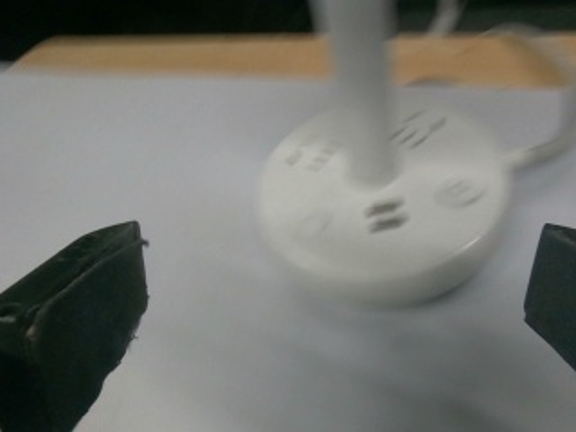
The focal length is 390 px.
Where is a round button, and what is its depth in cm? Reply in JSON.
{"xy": [461, 191], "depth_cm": 16.6}
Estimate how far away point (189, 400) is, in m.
0.167
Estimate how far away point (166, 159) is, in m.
0.278
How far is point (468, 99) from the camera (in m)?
0.244
